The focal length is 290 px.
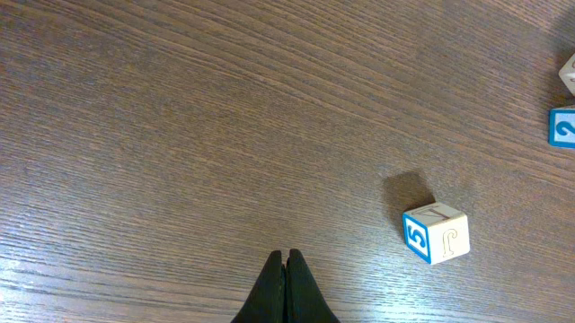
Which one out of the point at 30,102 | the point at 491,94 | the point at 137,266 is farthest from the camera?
the point at 491,94

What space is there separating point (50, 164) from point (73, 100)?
0.040 meters

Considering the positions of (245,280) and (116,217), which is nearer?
(116,217)

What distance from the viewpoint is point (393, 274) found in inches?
9.06

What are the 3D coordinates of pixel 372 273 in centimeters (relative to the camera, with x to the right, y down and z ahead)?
(6.5, 8.6, 22.6)

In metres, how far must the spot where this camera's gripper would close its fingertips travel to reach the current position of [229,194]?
0.106

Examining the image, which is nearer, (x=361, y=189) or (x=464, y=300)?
(x=361, y=189)

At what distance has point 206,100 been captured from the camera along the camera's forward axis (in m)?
0.181

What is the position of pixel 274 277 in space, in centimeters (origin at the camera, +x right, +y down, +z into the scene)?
(-0.4, 2.9, 7.3)

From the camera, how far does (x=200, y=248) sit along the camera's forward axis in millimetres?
196

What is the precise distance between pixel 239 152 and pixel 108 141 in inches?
3.08

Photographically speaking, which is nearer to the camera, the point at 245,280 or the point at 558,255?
the point at 245,280

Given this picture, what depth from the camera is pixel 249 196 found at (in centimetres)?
19.6

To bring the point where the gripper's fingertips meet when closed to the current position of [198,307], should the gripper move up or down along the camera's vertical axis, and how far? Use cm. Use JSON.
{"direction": "down", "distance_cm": 6.8}

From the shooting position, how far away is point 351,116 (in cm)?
20.0

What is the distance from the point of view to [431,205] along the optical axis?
8.59 inches

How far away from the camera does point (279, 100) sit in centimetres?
18.9

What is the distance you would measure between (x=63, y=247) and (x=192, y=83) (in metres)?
0.130

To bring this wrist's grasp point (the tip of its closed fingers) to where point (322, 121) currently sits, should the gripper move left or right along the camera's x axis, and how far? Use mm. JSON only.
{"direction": "right", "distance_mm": 24}

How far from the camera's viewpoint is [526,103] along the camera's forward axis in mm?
226

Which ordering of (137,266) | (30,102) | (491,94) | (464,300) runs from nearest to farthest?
1. (30,102)
2. (137,266)
3. (491,94)
4. (464,300)

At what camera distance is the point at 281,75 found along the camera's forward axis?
0.187m

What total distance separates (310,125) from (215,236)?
99mm

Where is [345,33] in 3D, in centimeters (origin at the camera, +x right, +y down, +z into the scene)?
(3.7, -8.4, 19.0)

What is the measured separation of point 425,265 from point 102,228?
0.778 feet

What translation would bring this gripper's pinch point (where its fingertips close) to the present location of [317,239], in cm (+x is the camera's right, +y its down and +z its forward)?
(2.2, 2.2, 11.6)

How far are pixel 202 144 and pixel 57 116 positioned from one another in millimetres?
82
